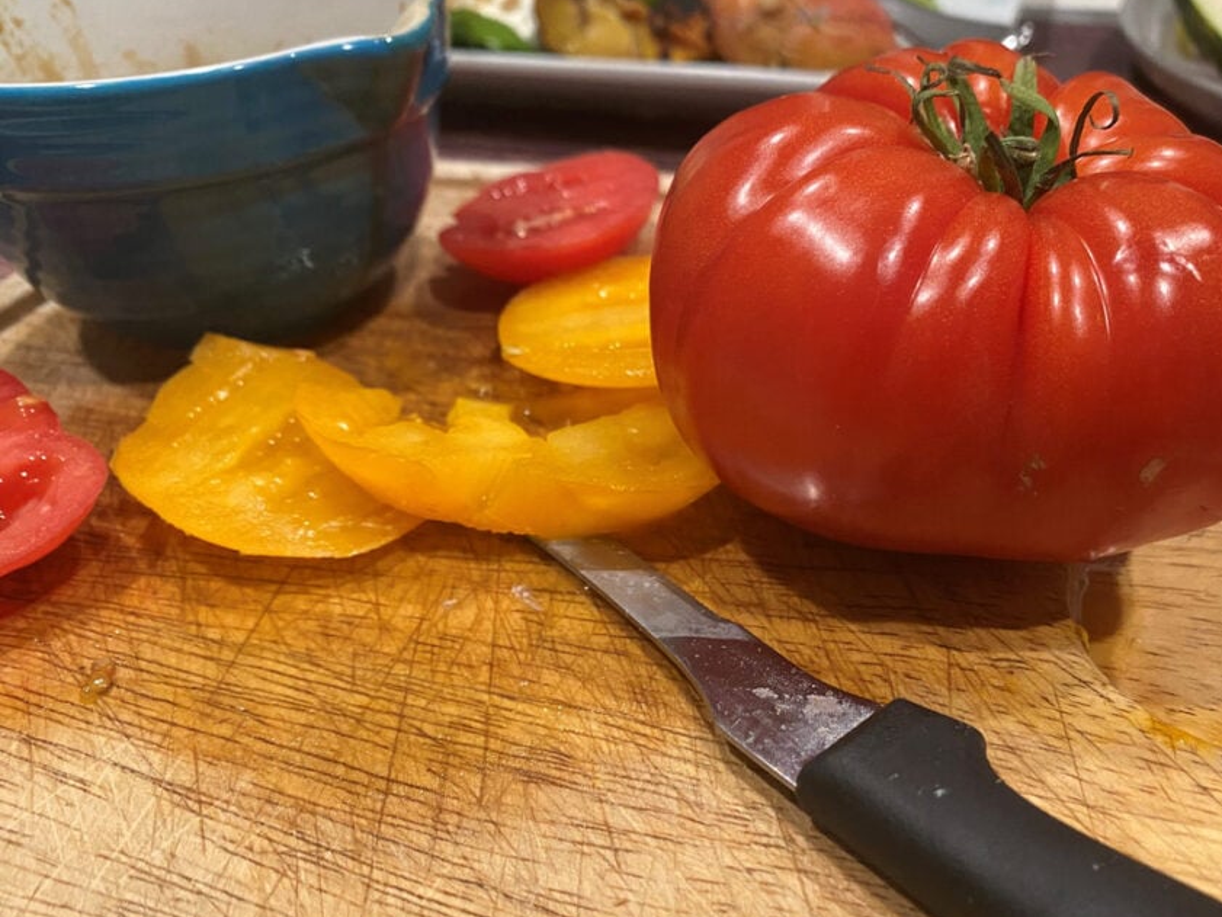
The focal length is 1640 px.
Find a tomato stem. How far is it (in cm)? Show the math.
Location: (1023, 134)
Edges: (901, 77), (1126, 151)
Apparent size = √((1126 − 901)² + (151 − 77)²) = 237 px
Real size ≈ 3.8 cm
Distance from the camera = focal length × real size ÷ apparent size = 1640 × 3.8 ÷ 237 = 26.3 cm
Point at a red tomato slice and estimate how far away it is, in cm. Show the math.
Location: (554, 217)
Edges: (445, 252), (660, 182)
Apparent size = √((660 − 445)² + (252 − 182)²) = 226 px
Real size ≈ 5.0 cm
Distance from the camera = focal length × real size ÷ apparent size = 1640 × 5.0 ÷ 226 = 36.3 cm
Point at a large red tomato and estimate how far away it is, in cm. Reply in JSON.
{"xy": [981, 314], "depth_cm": 24.6}
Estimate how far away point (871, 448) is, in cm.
25.7
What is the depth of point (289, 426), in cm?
31.2
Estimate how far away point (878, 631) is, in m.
0.281
